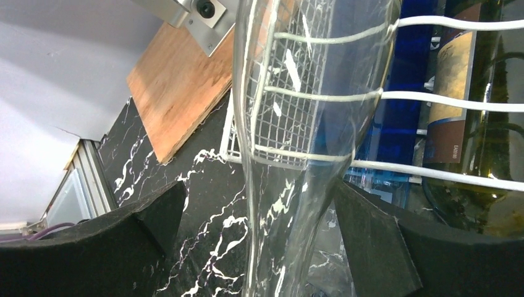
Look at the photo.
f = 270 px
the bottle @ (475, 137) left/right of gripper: right
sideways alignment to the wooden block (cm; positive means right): -13
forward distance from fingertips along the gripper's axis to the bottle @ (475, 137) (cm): 2
